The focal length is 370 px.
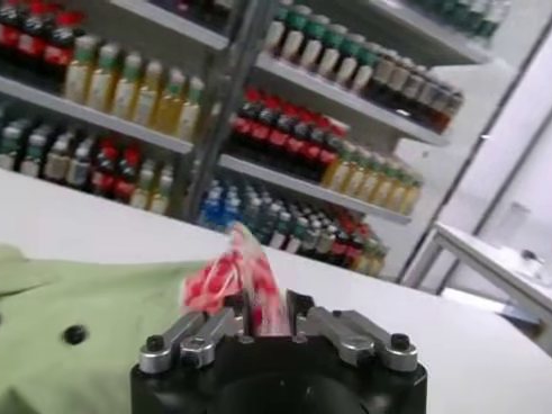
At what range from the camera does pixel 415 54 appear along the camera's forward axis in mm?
1697

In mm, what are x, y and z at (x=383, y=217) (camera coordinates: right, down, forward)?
(440, 45, 1571)

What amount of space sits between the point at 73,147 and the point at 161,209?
0.365 metres

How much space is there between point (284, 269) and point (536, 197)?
2.685 meters

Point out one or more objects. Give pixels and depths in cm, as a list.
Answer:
- shirt (8, 327): 22.9 cm

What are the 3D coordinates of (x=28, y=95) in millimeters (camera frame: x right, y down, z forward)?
(-736, -333, 1039)

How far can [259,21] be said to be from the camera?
3.521 feet

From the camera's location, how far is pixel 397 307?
54.9cm

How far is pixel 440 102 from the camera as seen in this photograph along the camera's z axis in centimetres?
151.4

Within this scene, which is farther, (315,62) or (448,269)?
(448,269)

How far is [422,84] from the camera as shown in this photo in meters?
1.463

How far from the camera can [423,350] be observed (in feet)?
1.542

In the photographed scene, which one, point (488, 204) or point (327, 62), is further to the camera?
point (488, 204)

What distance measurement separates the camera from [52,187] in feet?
1.384

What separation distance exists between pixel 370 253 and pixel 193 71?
3.463 feet

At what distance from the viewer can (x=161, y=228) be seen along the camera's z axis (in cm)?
45.2

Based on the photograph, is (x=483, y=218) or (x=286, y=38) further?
(x=483, y=218)

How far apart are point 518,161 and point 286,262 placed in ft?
8.233
